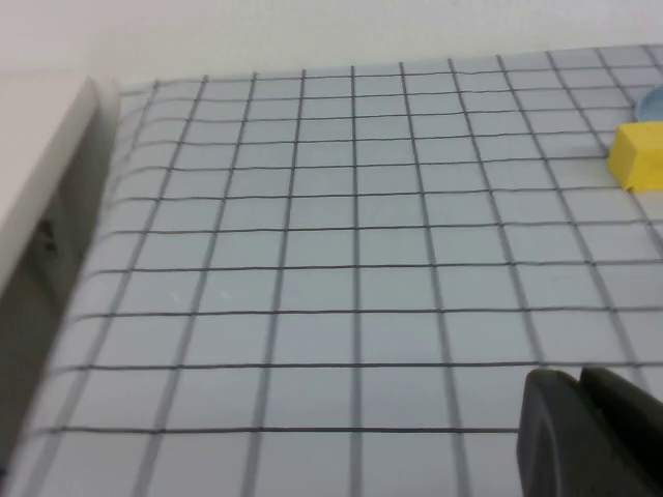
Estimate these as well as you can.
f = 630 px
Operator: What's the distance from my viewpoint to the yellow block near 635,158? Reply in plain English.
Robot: Estimated at 43.1 centimeters.
